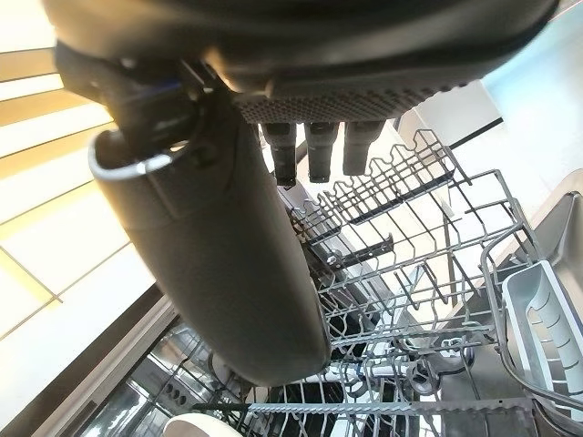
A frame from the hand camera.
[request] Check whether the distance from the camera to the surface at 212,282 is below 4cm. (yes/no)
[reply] No.
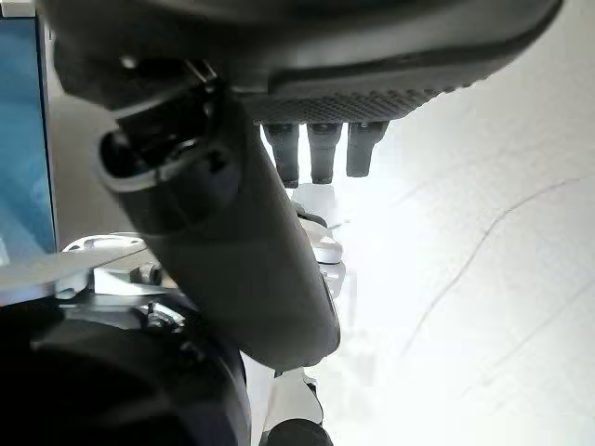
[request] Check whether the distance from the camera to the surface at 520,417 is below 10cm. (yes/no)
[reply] No.
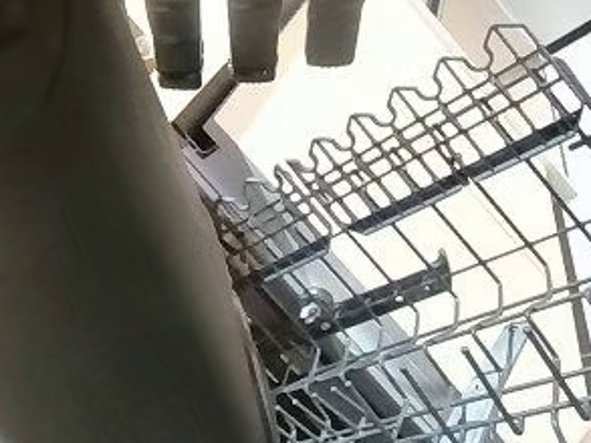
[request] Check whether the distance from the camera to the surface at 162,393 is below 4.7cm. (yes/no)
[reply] No.
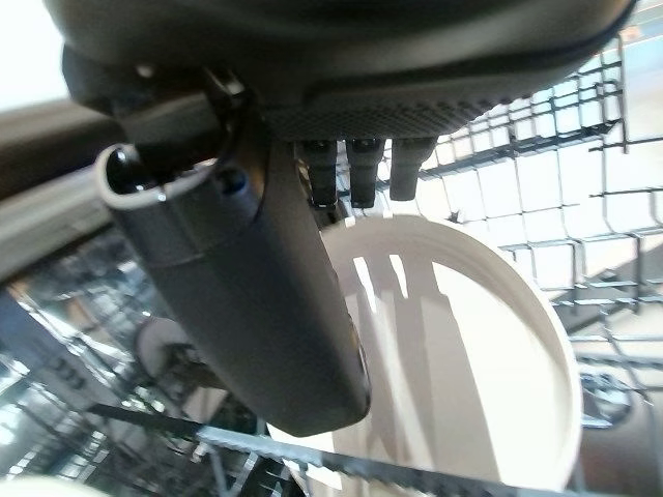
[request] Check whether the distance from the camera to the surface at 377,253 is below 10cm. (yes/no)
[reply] No.
